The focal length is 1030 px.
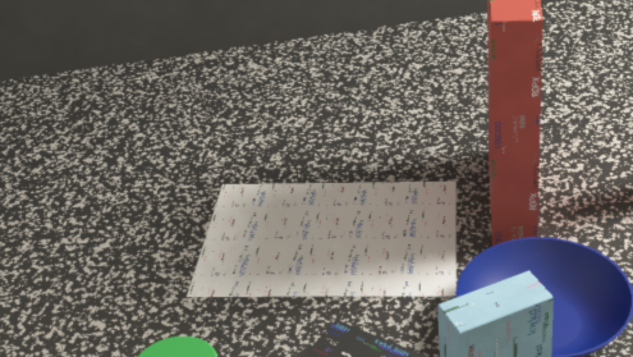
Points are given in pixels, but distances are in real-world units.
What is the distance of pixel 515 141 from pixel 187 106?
572 mm

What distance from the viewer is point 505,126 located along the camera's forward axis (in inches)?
42.70

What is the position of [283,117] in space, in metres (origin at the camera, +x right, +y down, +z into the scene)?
(-0.047, -0.086, 1.452)

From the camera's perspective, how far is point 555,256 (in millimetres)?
1113

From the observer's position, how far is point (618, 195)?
1234 millimetres

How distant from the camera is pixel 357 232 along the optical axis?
1226 mm

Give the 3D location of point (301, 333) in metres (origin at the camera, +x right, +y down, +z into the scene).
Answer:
(-0.016, 0.162, 1.099)

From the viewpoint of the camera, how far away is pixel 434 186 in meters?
1.285

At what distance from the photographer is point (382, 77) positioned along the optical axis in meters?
1.515

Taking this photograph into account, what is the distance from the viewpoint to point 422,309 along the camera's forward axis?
1110 millimetres

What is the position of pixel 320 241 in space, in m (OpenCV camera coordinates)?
(0.005, 0.073, 1.220)

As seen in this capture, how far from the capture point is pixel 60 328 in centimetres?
114.5

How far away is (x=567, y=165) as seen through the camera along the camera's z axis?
1293 mm

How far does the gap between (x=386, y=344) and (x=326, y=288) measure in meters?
0.181
